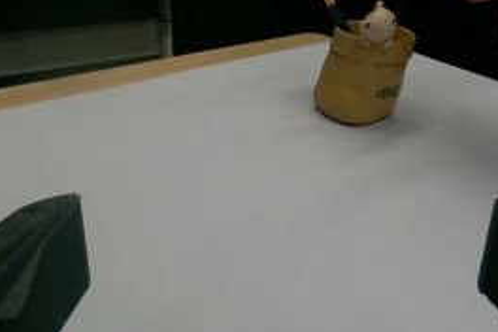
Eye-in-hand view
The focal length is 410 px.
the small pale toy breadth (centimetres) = 2.9
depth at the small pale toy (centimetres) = 32.5
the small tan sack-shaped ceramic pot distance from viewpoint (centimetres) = 36.1
